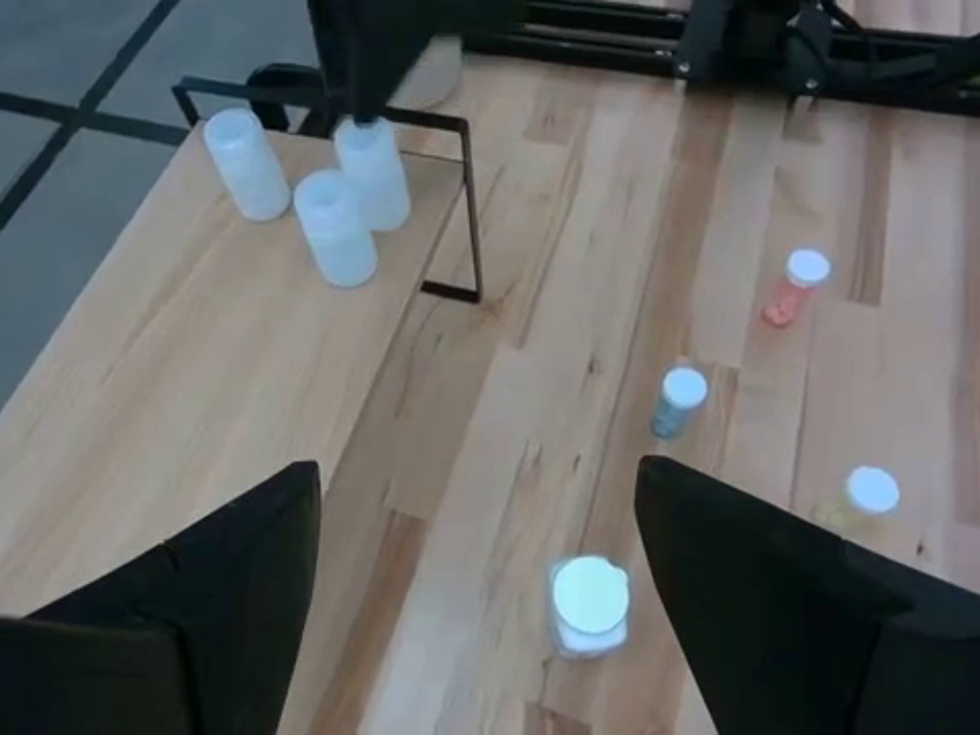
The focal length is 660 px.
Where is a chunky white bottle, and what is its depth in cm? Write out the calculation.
Location: (335, 231)
Opposite edges: (314, 172), (356, 285)
Apparent span = √((356 − 314)² + (285 − 172)²) = 121 px
Actual span ≈ 6.5 cm
Distance = focal length × actual span / apparent span = 660 × 6.5 / 121 = 35.5 cm
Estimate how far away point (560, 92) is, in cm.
64.2
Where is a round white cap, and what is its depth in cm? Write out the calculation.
Location: (589, 589)
Opposite edges: (591, 556), (591, 633)
Apparent span = 633 − 556 = 77 px
Actual span ≈ 3.9 cm
Distance = focal length × actual span / apparent span = 660 × 3.9 / 77 = 33.4 cm
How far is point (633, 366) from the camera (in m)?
0.50
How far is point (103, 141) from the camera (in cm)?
188.2
